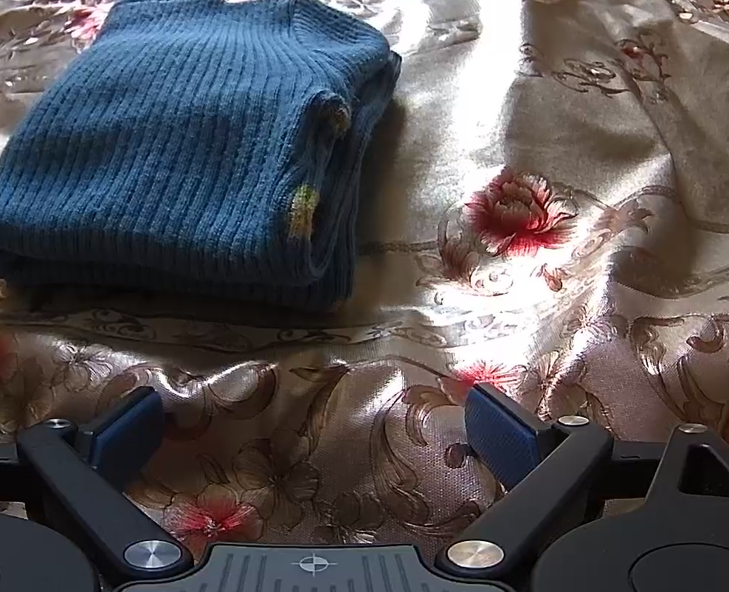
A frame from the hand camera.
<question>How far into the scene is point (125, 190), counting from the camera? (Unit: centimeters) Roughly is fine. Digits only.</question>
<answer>19</answer>
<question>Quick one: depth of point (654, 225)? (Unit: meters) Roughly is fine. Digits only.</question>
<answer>0.21</answer>
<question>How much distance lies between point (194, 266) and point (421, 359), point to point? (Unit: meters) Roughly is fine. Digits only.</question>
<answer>0.08</answer>
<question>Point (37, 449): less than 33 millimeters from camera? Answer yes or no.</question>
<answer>no</answer>
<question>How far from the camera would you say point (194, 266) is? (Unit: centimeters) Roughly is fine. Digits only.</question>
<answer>18</answer>
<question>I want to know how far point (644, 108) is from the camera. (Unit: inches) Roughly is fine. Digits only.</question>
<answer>12</answer>
